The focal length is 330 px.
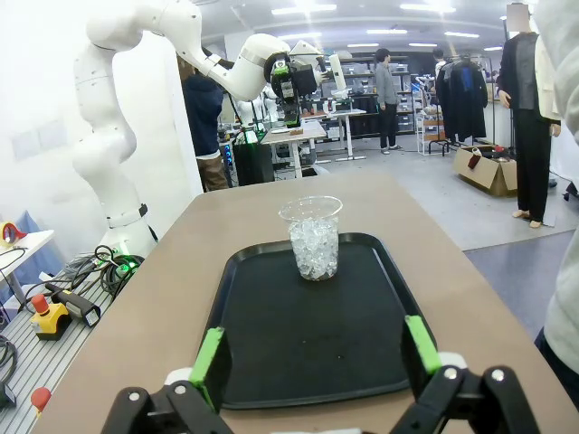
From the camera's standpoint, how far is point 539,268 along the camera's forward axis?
1.661m

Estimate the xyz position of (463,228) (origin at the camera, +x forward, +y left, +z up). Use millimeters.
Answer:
(2398, -1466, -4)

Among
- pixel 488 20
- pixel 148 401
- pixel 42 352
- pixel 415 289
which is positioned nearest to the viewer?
pixel 148 401

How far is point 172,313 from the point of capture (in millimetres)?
468

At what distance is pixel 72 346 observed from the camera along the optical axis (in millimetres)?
581

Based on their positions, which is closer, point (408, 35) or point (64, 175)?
point (64, 175)

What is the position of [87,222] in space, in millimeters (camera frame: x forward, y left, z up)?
(2104, 1411, 36)

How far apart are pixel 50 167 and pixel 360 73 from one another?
210.77 inches

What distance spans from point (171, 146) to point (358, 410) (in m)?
1.853

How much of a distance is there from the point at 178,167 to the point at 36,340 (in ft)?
4.738

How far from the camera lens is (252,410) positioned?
29.6 centimetres

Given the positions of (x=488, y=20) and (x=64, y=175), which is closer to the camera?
(x=64, y=175)

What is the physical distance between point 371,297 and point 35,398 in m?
0.496

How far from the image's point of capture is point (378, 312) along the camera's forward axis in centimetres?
39.3

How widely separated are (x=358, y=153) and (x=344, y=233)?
4.963 meters

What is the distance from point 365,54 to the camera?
5.340 metres

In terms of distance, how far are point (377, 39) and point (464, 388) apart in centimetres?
650.3

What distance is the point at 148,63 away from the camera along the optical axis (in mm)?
1649

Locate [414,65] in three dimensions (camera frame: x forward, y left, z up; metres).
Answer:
(5.393, -2.508, 3.077)

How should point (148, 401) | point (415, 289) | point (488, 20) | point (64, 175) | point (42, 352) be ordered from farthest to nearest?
point (488, 20)
point (64, 175)
point (42, 352)
point (415, 289)
point (148, 401)

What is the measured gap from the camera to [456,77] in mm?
3543

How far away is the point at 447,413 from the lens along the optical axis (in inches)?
3.49

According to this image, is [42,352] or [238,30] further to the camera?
[238,30]
